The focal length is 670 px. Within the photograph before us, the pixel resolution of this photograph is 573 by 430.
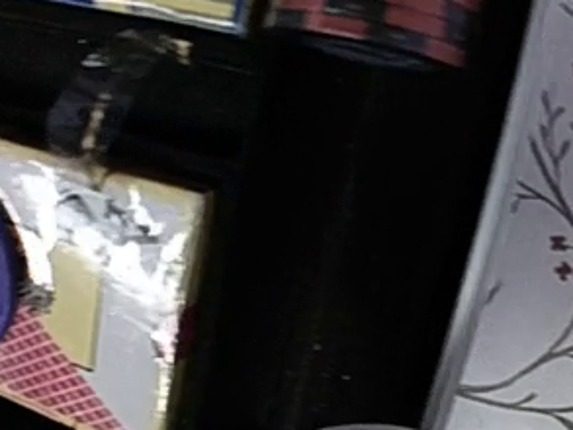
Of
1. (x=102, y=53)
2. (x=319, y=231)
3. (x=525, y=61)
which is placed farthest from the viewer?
(x=319, y=231)

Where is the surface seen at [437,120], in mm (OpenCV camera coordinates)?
(31, -20, 134)

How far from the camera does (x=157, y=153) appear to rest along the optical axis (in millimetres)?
141

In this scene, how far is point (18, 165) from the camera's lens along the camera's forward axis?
0.142 meters

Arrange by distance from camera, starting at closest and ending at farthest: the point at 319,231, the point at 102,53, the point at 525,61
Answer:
the point at 525,61, the point at 102,53, the point at 319,231

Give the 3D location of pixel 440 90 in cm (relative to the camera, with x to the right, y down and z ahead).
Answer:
(3.1, -2.5, 13.2)

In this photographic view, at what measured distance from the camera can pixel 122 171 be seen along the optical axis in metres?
0.136

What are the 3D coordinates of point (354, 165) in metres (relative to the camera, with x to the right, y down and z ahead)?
(0.015, -0.011, 0.144)

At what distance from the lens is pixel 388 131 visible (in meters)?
0.141

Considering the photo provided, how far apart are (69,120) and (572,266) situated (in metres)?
0.112

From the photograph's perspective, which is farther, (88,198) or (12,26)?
(12,26)

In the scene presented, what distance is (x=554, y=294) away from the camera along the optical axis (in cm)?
14.3

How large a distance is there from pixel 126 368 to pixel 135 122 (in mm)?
54

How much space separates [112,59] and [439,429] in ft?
0.313

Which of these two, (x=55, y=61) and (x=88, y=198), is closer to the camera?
(x=88, y=198)

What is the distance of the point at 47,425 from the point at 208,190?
0.074 metres

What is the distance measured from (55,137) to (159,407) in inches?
2.43

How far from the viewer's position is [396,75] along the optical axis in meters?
0.138

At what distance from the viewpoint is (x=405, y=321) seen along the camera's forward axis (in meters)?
0.141

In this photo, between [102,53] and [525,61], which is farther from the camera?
[102,53]

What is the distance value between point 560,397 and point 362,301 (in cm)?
5.4

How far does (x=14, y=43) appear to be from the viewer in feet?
0.531

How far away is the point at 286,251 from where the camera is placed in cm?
15.1
